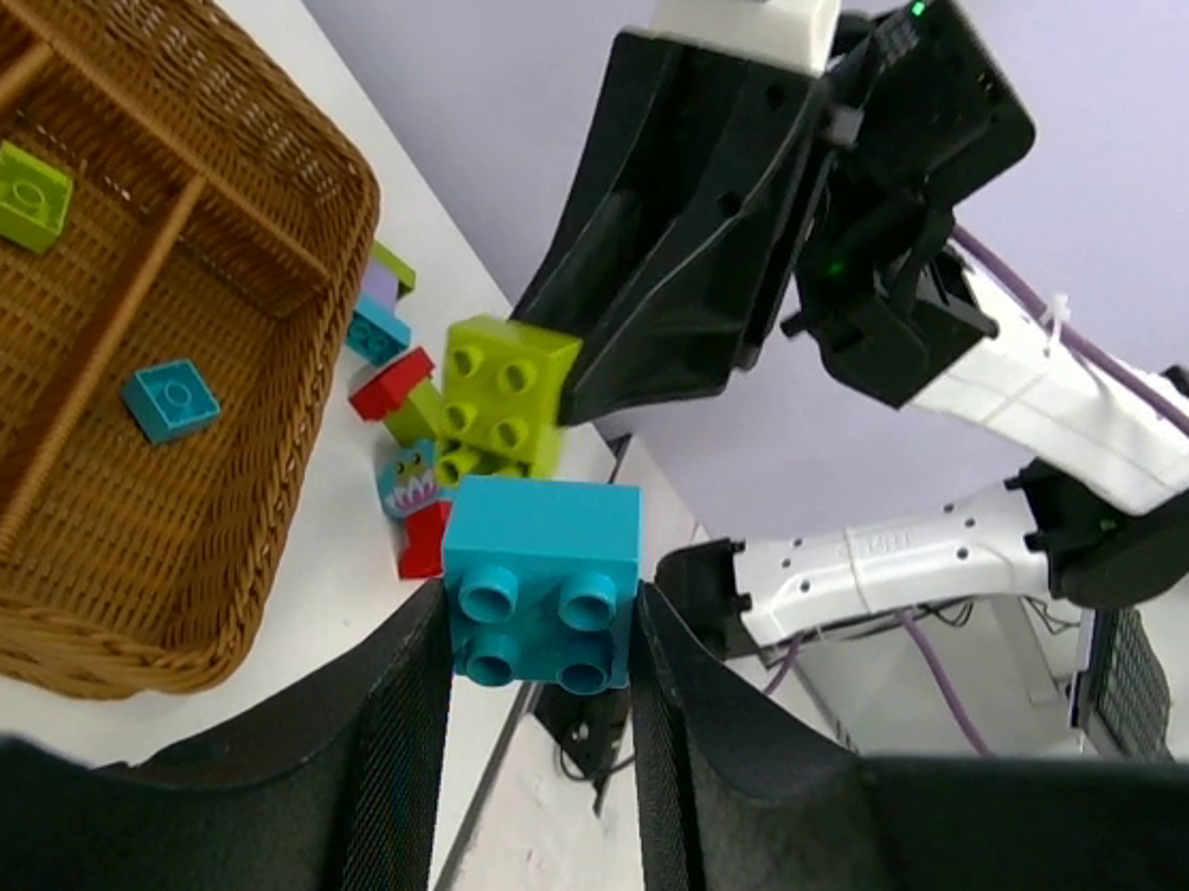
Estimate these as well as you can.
How far is the cyan brick at [542, 553] from me, looking through this camera?
128mm.

The cyan brick at [542, 553] less wide than 20mm?
No.

